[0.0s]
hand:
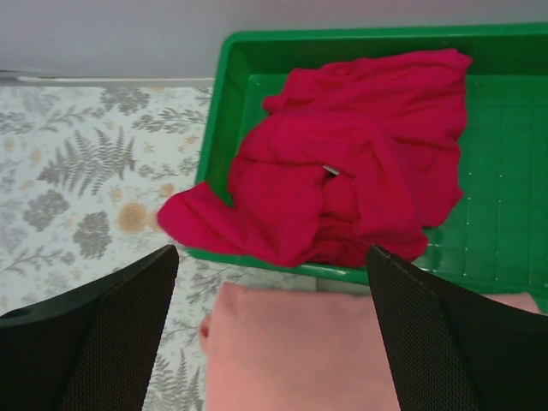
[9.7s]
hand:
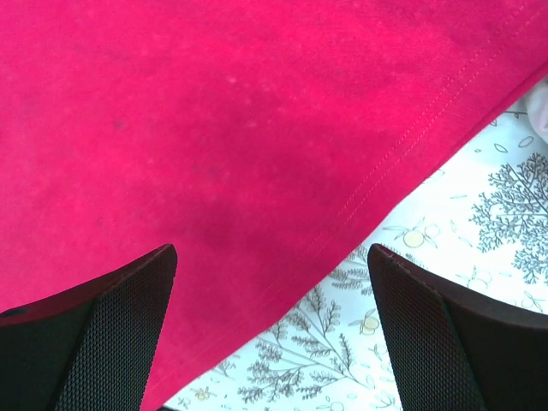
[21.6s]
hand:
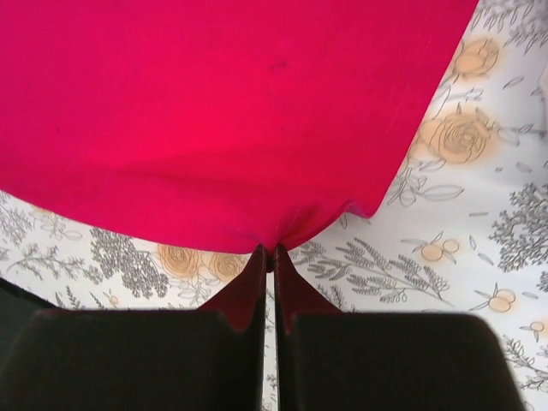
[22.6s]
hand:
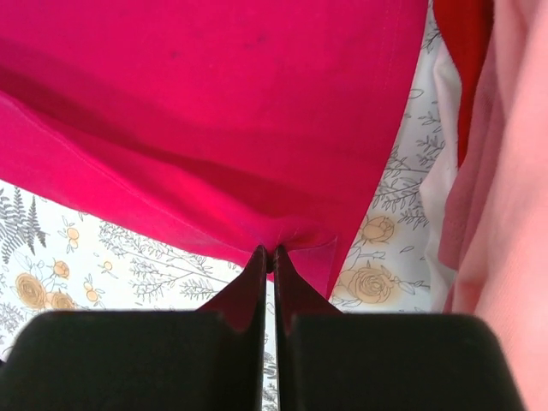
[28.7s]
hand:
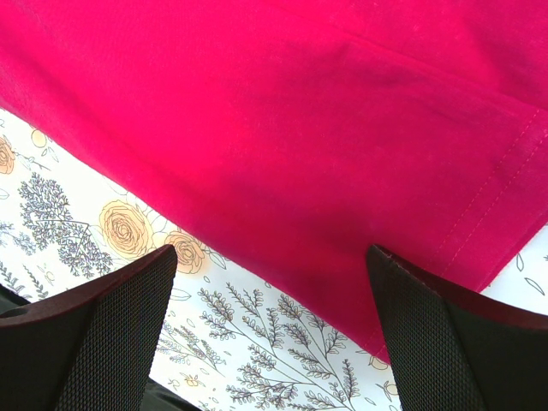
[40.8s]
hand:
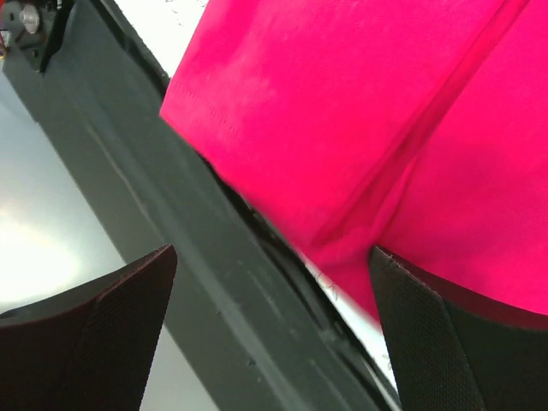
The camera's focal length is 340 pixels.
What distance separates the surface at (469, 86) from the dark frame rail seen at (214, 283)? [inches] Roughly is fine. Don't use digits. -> Seven inches.
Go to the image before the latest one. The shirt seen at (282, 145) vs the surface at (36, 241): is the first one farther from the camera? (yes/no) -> No.
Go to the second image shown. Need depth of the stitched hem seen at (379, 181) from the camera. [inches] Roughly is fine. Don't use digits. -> Seven inches.
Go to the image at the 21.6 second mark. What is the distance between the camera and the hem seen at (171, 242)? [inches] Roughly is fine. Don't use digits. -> Ten inches.
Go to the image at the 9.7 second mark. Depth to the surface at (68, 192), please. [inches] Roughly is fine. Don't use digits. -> Eight inches.
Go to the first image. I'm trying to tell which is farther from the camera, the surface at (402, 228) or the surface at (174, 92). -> The surface at (174, 92).
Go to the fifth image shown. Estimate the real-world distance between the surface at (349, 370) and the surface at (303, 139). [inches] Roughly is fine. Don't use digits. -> Five inches.
